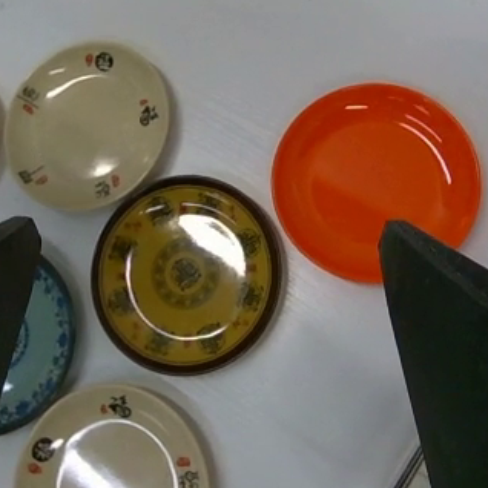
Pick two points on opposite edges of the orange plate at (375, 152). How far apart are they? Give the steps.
Physical size ≈ 15.0 cm
Opposite edges: (281, 222), (466, 135)
Size in the image = √((466 − 281)² + (222 − 135)²) = 204 px
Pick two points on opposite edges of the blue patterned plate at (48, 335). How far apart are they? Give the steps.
Physical size ≈ 11.2 cm
Opposite edges: (22, 424), (63, 281)
Size in the image = √((63 − 22)² + (424 − 281)²) = 149 px
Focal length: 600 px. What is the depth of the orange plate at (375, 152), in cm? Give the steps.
Depth = focal length × physical size ÷ size in the image = 600 × 15.0 ÷ 204 = 44.1 cm
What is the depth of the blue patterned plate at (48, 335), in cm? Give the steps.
Depth = focal length × physical size ÷ size in the image = 600 × 11.2 ÷ 149 = 45.1 cm
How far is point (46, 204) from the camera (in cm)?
50.7
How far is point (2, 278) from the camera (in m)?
0.127
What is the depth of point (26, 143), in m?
0.533
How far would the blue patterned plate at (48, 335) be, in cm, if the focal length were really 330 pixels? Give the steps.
Depth = focal length × physical size ÷ size in the image = 330 × 11.2 ÷ 149 = 24.8 cm
